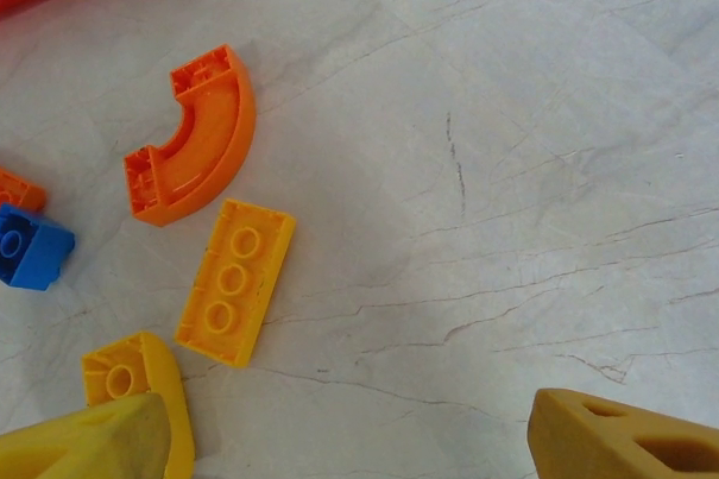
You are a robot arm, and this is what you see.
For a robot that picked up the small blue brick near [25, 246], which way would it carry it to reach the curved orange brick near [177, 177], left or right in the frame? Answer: right
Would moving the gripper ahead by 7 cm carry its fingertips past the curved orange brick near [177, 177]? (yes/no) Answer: no
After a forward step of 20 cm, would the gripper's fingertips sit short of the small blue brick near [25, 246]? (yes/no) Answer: no
